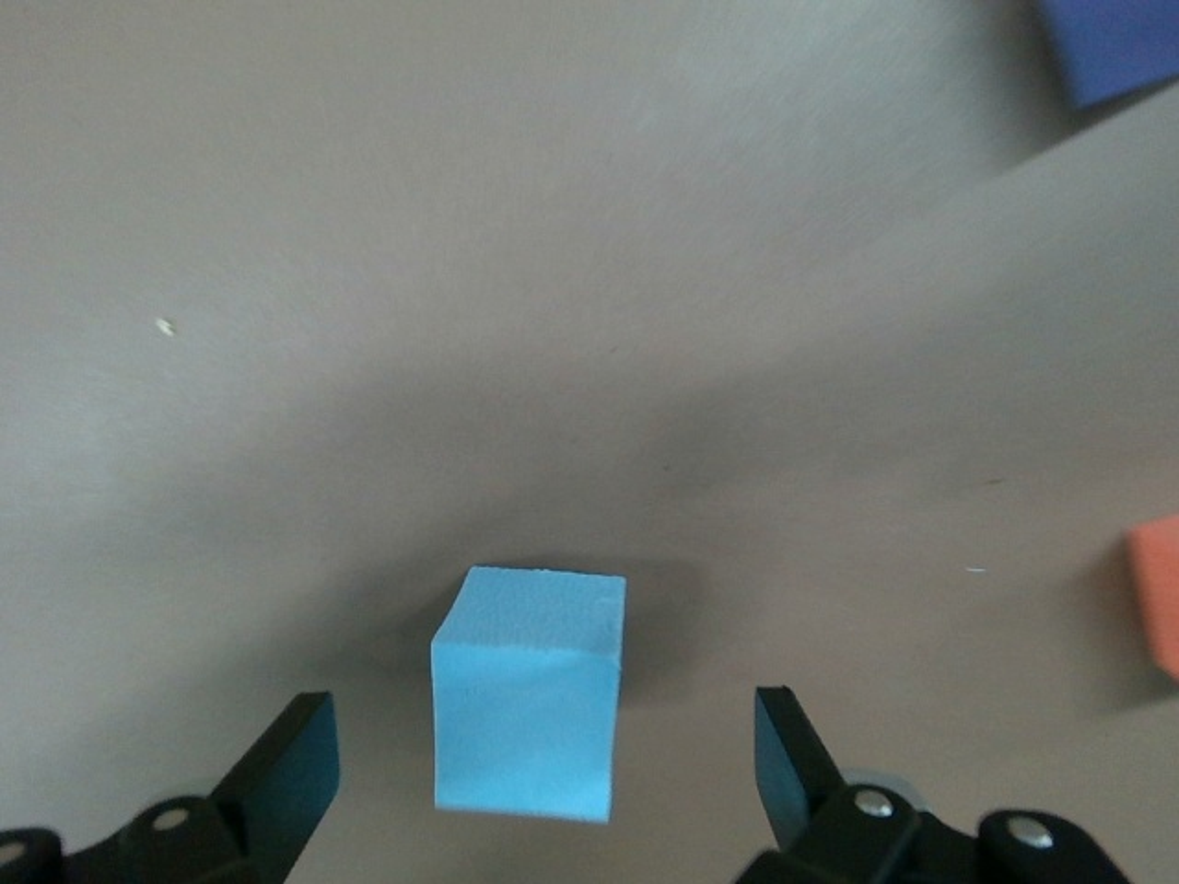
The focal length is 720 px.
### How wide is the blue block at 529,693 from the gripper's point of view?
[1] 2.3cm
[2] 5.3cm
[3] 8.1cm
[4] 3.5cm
2

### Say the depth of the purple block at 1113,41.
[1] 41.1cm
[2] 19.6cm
2

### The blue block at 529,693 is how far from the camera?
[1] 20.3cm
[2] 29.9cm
1

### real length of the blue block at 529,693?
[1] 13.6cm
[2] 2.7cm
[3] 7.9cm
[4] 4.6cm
3

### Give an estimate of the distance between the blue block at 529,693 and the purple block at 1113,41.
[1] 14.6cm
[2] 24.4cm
2

